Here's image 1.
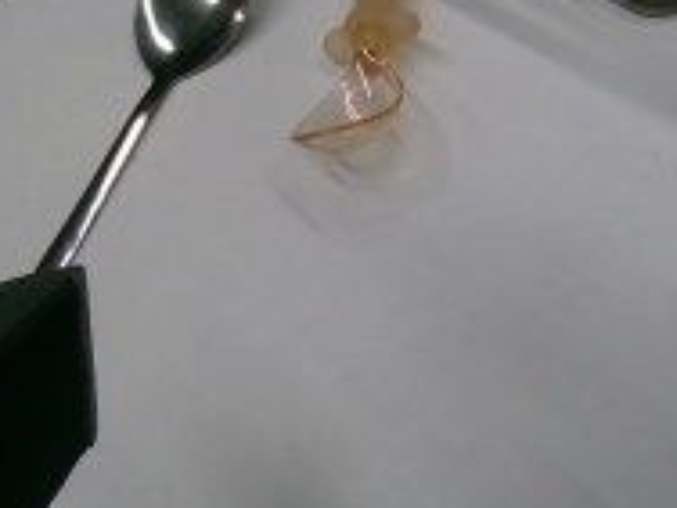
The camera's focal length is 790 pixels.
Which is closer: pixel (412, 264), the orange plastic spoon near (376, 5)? That would be pixel (412, 264).
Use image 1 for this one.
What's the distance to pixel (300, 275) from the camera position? 17 centimeters, roughly.
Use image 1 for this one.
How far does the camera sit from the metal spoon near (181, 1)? Looks like 23 centimeters.
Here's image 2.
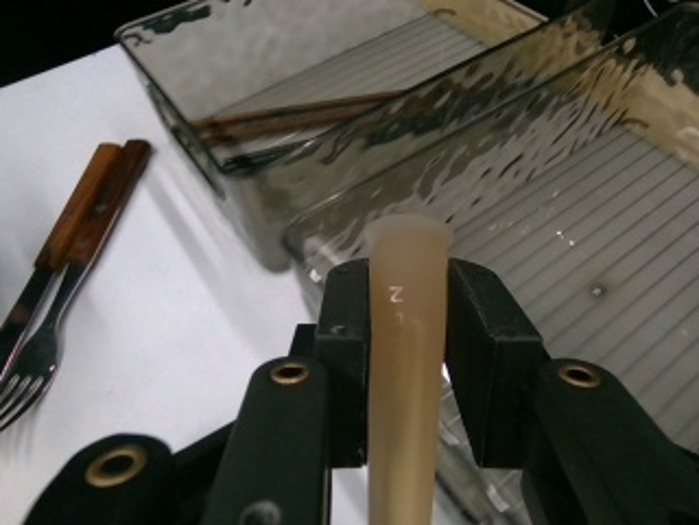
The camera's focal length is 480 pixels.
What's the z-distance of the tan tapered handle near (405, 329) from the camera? About 8 centimeters.
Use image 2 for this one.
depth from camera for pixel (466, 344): Maybe 8 centimeters.
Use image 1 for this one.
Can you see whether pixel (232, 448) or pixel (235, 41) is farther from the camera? It's pixel (235, 41).
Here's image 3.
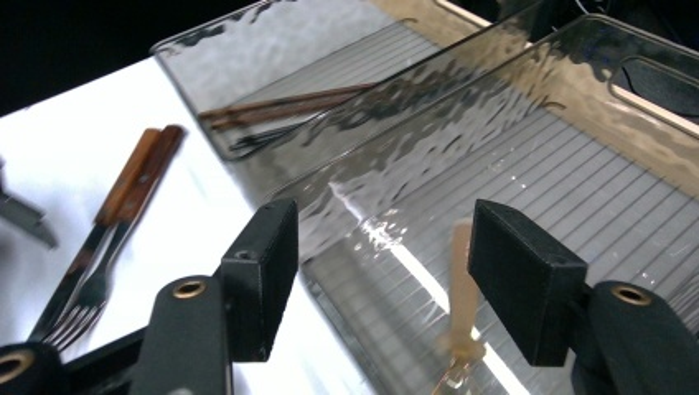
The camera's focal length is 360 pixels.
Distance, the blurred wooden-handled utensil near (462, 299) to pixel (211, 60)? Around 27 centimeters, point to point.
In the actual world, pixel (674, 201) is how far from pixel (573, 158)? 7 centimeters or so.
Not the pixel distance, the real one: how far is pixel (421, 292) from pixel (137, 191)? About 23 centimeters, straight-line.
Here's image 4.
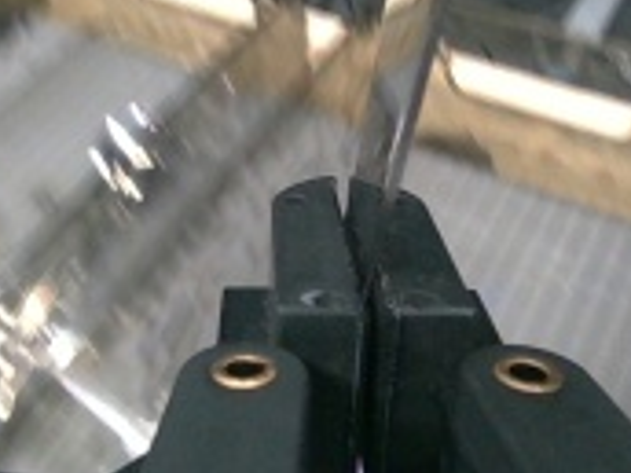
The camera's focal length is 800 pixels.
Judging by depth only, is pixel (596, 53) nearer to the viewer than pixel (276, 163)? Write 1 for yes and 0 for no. 1
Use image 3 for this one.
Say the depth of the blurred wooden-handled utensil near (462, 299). Estimated at 21 centimeters.
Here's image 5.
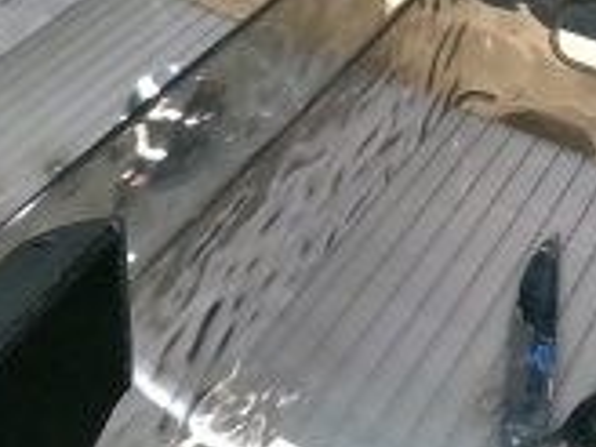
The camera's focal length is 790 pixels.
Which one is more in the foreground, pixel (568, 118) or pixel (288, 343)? Going with pixel (288, 343).
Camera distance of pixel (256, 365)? It's about 25 centimeters away.
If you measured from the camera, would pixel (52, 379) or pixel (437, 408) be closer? Should be pixel (52, 379).
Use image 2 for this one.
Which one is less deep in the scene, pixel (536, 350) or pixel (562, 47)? Pixel (536, 350), by the look of it.
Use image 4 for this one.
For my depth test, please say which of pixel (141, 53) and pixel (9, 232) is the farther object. That's pixel (141, 53).
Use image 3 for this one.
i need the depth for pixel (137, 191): The camera is 28 centimeters from pixel (137, 191).
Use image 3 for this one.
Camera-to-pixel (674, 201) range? Estimated at 24 centimeters.
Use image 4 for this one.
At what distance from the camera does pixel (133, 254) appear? About 32 centimeters from the camera.
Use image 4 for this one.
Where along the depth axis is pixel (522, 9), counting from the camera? 153 centimeters.
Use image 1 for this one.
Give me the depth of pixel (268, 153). 20 centimeters.
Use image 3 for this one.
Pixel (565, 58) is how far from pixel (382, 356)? roughly 25 centimeters
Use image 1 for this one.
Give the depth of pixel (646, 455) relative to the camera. About 13 centimeters from the camera.
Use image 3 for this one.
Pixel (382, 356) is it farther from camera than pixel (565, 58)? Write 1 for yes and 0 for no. 0
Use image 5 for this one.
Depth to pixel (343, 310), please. 27 centimeters or so.
